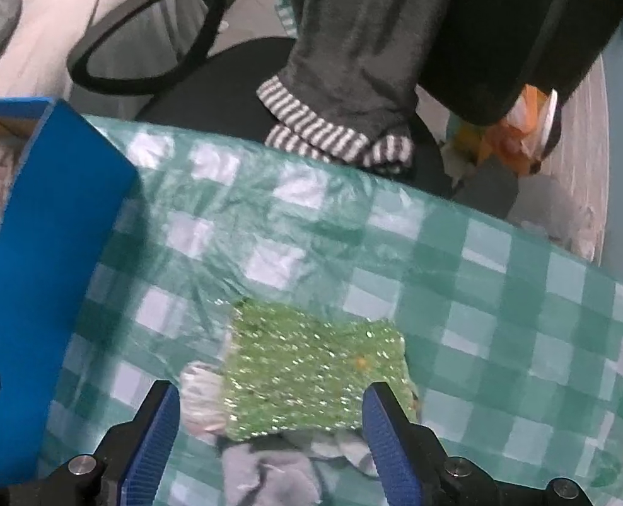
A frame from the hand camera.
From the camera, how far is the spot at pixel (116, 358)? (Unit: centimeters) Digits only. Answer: 25.6
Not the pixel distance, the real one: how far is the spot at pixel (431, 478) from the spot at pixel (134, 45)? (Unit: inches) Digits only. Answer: 46.0
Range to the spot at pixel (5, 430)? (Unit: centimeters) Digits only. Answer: 19.3
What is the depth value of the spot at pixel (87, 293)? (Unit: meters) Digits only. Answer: 0.271
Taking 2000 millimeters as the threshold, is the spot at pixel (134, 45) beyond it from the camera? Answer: no
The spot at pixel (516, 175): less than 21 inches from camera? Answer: no
